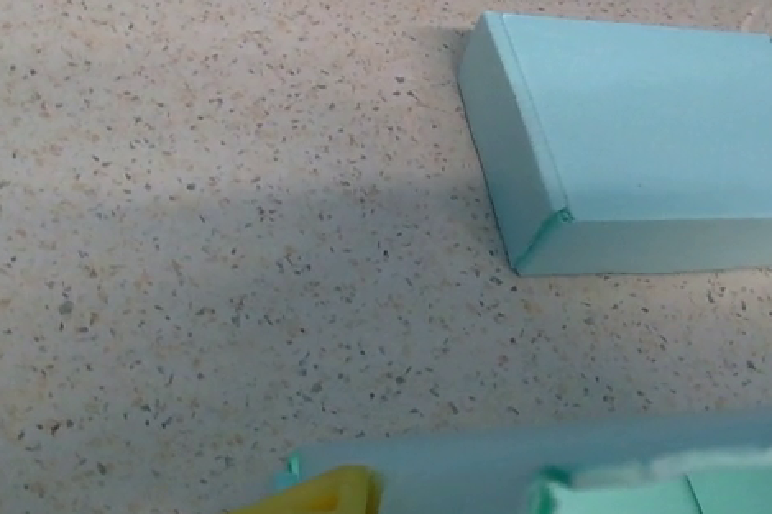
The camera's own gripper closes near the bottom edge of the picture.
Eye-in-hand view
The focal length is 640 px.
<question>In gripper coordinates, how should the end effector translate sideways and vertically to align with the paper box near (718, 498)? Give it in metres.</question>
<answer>Right: 0.113m / down: 0.093m.</answer>
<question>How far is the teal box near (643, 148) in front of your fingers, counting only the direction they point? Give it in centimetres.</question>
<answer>About 17.4cm.</answer>
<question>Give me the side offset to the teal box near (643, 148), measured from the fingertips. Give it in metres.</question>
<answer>Right: 0.097m.</answer>
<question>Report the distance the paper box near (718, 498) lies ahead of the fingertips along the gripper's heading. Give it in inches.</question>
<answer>About 3.6in.</answer>
